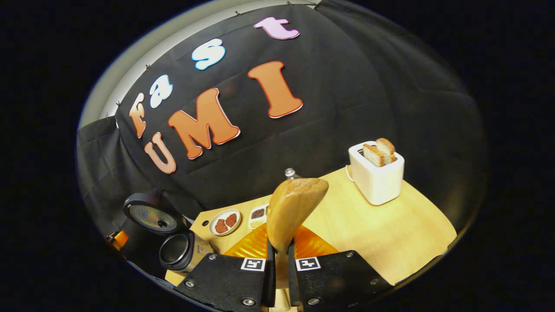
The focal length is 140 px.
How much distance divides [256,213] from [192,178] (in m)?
0.489

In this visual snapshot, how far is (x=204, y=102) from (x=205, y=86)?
0.102 metres

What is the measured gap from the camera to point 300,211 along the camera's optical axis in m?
0.080

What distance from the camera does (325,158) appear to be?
69.0cm

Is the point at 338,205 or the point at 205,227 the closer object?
the point at 338,205

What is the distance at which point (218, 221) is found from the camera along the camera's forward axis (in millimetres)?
641

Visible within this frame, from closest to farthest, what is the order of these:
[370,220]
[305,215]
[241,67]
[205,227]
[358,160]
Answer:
[305,215], [370,220], [358,160], [241,67], [205,227]

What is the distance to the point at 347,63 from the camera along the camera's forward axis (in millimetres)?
479

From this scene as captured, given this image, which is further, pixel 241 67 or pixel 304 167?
pixel 304 167

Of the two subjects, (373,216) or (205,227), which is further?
(205,227)

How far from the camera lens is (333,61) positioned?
1.585ft

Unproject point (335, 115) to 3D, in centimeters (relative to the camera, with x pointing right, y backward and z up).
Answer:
(27.2, -59.7, 24.0)

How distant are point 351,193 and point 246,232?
0.467 metres

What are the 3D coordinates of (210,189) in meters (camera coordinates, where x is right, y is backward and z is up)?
(-0.427, -0.787, -0.215)

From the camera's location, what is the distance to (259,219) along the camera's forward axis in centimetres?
54.5

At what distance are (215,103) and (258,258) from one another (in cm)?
69.0

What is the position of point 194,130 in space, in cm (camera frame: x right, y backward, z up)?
(-44.0, -61.9, 16.9)

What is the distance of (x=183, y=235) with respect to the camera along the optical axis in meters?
0.358

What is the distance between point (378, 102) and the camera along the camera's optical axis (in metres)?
0.544

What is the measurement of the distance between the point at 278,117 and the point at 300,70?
11.30 inches

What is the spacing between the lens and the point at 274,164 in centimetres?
70.9

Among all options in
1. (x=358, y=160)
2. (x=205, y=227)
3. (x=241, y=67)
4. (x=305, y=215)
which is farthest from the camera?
(x=205, y=227)

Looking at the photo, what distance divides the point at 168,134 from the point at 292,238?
0.884 m
